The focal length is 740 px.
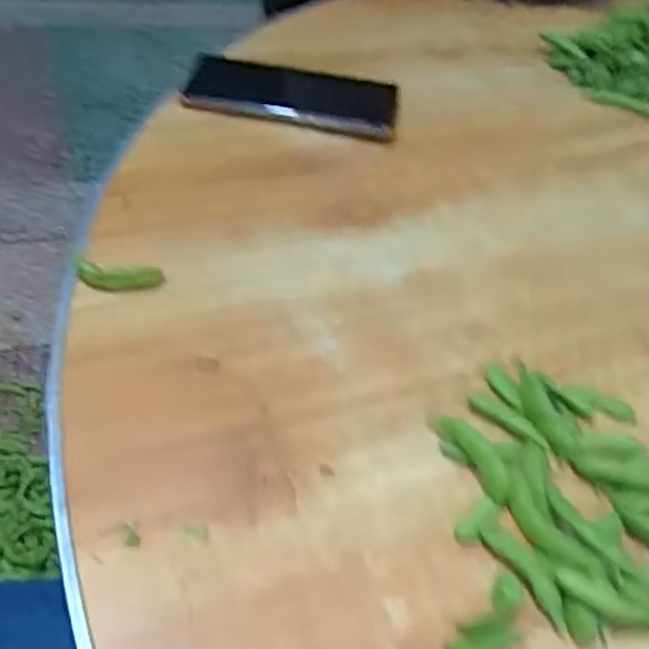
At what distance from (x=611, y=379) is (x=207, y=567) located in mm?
246

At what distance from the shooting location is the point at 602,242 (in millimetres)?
504

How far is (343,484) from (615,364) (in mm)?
184

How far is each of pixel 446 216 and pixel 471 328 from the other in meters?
0.104

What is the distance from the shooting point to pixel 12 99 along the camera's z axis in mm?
1529

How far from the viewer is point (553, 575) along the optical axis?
322 millimetres

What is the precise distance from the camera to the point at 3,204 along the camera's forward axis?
4.738 ft

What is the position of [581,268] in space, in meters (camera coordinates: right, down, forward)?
(0.166, -0.037, 0.485)

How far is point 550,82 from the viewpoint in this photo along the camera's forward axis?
649mm

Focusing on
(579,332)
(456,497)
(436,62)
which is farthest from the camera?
(436,62)

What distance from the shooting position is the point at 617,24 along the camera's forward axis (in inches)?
26.35

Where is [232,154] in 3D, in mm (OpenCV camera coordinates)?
(-65, -120, 519)

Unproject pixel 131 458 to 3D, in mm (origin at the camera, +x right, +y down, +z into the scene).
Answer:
(-90, 62, 345)

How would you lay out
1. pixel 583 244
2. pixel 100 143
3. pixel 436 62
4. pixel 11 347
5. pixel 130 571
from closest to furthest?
pixel 130 571, pixel 583 244, pixel 436 62, pixel 11 347, pixel 100 143

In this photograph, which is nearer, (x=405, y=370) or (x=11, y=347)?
(x=405, y=370)

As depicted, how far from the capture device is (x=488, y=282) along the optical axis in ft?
1.524

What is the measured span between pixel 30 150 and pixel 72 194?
146 mm

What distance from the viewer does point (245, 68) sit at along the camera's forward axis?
0.572 meters

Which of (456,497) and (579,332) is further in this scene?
(579,332)

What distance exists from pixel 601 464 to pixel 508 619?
9.9 cm

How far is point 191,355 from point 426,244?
0.576 ft

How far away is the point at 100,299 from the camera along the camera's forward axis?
409mm

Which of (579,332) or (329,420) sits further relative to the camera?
(579,332)
